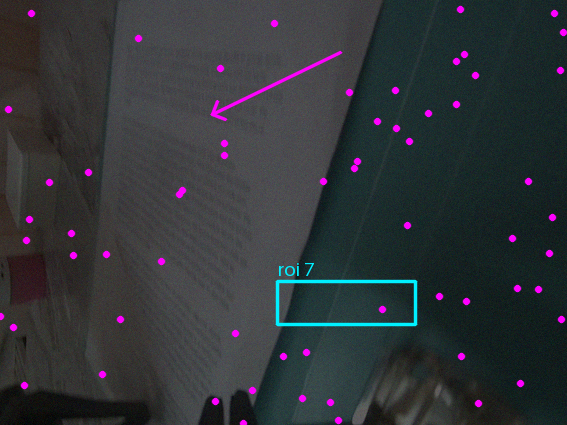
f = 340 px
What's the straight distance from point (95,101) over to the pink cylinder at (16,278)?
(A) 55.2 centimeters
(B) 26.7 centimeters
(B)

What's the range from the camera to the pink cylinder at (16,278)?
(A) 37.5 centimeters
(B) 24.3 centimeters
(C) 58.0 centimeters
(A)

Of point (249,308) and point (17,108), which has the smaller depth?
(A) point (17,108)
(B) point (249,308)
(B)

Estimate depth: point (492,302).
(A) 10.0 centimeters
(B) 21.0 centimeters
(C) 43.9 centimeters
(A)

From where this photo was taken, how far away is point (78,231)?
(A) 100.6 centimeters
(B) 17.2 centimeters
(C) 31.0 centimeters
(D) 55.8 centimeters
(C)

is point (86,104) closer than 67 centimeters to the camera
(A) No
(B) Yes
(B)

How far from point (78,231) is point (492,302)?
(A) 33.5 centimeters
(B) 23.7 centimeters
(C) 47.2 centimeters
(A)

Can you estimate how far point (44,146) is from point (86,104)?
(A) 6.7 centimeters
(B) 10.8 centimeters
(B)

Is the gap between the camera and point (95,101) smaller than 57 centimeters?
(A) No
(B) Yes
(B)

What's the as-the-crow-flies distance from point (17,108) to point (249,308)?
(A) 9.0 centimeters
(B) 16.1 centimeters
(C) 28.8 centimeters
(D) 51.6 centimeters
(D)

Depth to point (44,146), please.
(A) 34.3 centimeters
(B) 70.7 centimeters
(A)

